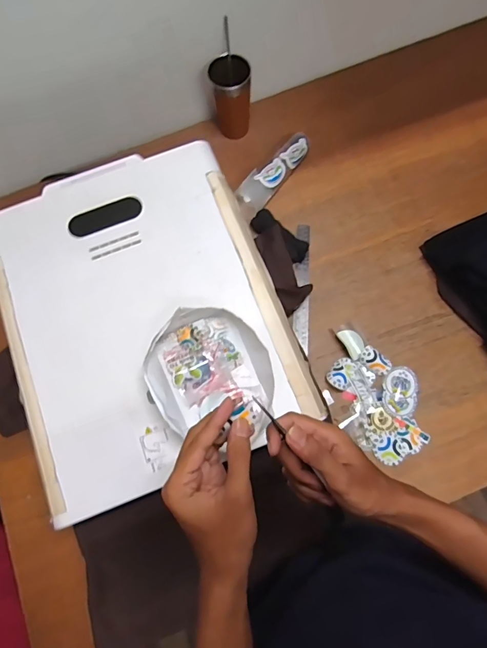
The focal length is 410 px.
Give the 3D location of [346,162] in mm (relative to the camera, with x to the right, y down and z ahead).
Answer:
(222, -350, 876)

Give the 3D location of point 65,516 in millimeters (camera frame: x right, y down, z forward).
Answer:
(-239, 259, 547)

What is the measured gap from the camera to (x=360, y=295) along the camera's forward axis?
2.550 ft

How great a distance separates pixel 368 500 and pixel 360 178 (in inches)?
26.79

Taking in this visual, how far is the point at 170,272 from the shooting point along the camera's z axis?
2.074 feet

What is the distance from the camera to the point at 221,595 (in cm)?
33.3

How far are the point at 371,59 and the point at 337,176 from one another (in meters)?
0.34

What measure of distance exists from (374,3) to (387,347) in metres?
0.77

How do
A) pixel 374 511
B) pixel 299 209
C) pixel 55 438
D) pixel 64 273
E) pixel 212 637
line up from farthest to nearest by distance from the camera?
pixel 299 209, pixel 64 273, pixel 55 438, pixel 374 511, pixel 212 637

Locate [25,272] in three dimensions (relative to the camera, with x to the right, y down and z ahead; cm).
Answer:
(-34.2, -8.1, 63.7)

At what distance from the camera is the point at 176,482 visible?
349mm

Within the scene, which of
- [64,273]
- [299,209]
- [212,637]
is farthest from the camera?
[299,209]

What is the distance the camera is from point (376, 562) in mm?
425

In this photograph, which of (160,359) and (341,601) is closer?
(341,601)

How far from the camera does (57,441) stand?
570mm

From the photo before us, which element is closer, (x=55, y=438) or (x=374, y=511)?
(x=374, y=511)

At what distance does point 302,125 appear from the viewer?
904mm

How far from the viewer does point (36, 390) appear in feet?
1.94

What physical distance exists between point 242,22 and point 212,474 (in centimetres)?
100.8

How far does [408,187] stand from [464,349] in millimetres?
344

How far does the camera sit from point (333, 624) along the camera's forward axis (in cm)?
36.9

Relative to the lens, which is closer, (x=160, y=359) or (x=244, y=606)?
(x=244, y=606)

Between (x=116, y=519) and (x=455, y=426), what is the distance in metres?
0.58
